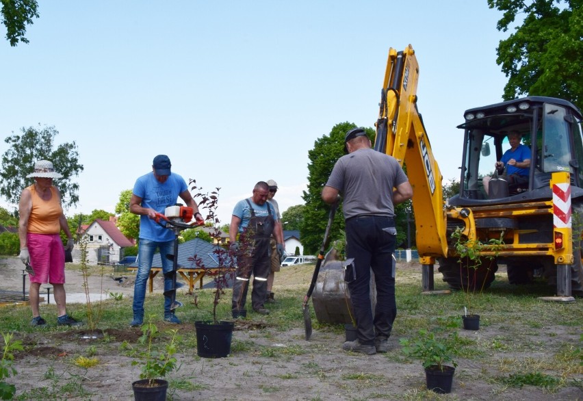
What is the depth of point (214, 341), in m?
4.80
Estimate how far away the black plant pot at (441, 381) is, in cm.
380.9
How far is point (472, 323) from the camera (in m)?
6.37
